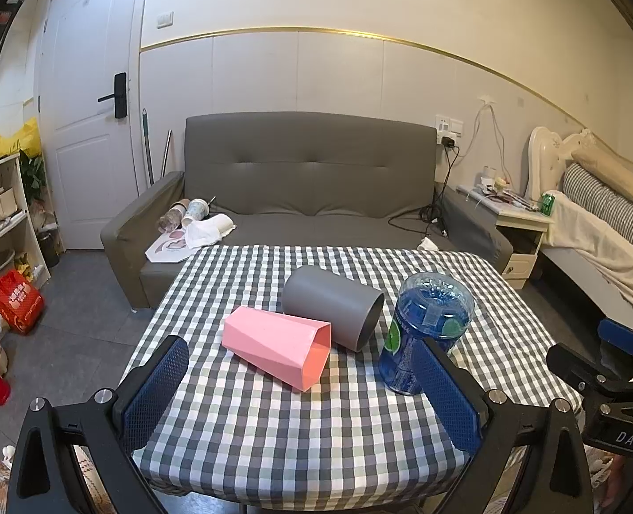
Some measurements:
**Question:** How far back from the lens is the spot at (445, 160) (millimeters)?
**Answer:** 1228 mm.

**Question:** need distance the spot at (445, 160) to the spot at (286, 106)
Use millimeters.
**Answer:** 828 mm.

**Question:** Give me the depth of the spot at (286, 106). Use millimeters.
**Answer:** 1114 mm.

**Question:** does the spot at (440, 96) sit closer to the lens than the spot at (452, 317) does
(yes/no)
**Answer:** No.

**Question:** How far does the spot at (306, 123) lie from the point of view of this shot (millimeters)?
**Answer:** 1081 mm.

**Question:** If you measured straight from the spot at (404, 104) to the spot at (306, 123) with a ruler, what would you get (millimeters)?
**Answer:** 501 mm.

